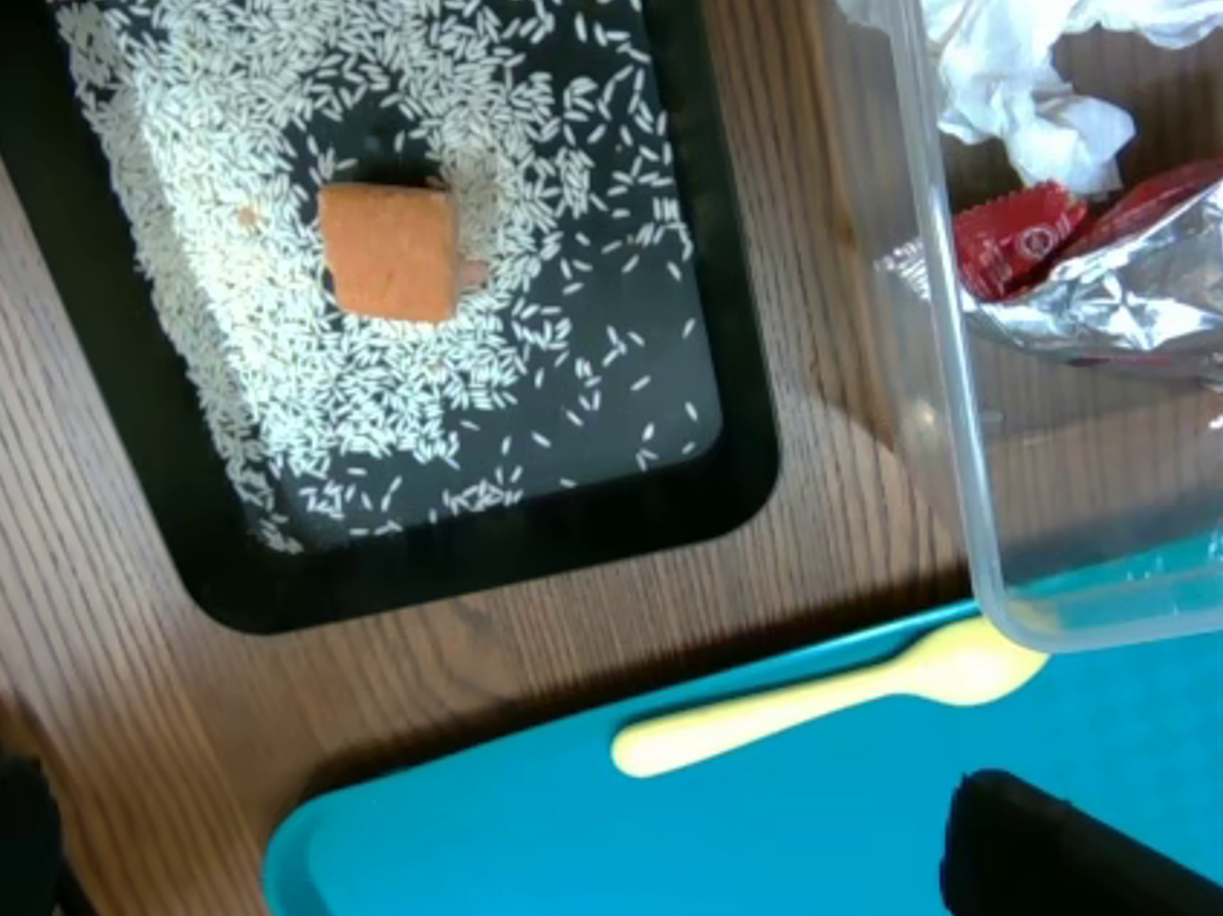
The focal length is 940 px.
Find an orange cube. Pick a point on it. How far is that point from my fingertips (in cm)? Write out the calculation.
Where the fingertips would meet: at (493, 806), depth ≈ 9.5 cm
Orange cube: at (388, 223), depth ≈ 26.4 cm
Forward = object depth - fingertip depth = 26.4 - 9.5 = 16.9 cm
Right of the fingertips ≈ -3.1 cm
Down from the fingertips ≈ -10.4 cm
Distance = √(forward² + right² + down²) = √(16.9² + (-3.1)² + (-10.4)²) = 20.1 cm
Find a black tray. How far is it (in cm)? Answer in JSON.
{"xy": [264, 590], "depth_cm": 31.5}
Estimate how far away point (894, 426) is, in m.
0.307
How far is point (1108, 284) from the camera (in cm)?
24.5
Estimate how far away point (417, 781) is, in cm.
36.2
